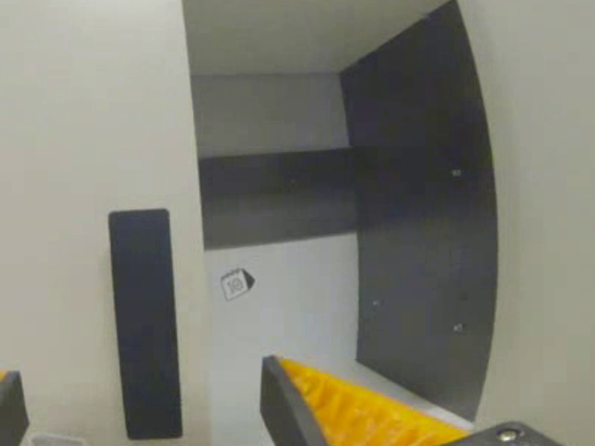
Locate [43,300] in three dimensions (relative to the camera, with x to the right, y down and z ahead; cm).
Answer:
(-13.8, 5.5, 23.6)

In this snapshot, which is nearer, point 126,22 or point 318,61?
point 126,22

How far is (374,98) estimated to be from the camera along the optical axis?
0.523 metres

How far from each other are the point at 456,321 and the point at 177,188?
31.1 centimetres

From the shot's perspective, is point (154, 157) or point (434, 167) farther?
point (434, 167)

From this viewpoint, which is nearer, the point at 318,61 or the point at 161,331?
the point at 161,331

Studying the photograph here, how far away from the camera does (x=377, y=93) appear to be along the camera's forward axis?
0.516 metres

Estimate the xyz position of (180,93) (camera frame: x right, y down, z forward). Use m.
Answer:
(-0.066, -0.085, 0.258)

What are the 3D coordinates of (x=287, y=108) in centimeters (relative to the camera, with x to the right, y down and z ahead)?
(-0.9, -15.9, 57.3)

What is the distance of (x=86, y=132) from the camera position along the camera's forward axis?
24.0cm

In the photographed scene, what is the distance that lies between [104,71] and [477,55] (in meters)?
0.290

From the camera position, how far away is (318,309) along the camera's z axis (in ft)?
1.987

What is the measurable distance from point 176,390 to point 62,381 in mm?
74

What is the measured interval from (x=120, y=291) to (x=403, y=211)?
1.162 feet

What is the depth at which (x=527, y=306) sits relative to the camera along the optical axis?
0.333 meters

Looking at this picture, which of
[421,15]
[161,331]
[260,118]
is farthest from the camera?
[260,118]

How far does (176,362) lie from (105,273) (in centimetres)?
7.0

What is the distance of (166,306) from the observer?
22.4cm

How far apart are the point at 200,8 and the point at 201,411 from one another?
0.335 meters

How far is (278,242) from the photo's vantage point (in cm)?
58.0

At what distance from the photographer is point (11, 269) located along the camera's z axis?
229 mm

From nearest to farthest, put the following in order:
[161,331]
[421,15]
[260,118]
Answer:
[161,331]
[421,15]
[260,118]

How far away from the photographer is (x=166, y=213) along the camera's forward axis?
221 millimetres
